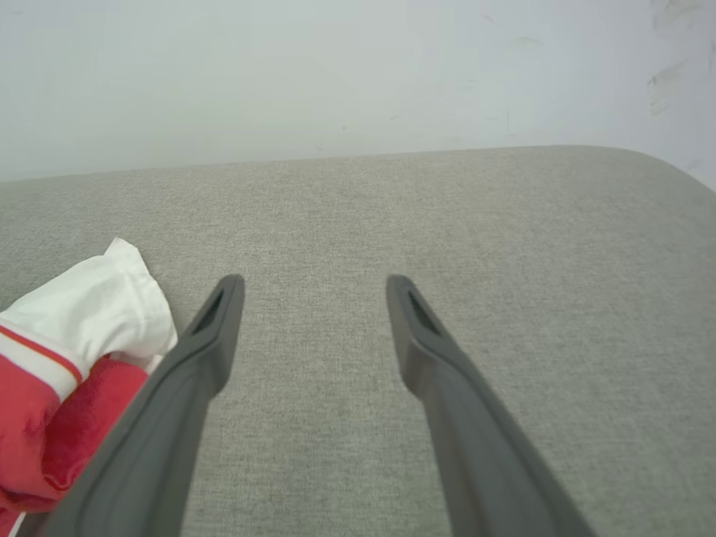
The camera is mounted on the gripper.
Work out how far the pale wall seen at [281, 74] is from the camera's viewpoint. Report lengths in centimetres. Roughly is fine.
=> 47 centimetres
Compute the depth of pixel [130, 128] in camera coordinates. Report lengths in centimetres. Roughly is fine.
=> 50 centimetres
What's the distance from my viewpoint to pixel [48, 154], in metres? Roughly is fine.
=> 0.51 metres
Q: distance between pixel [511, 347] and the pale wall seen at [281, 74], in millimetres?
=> 445 millimetres
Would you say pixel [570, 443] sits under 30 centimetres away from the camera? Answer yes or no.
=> Yes
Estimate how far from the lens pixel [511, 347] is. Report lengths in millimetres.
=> 201 millimetres
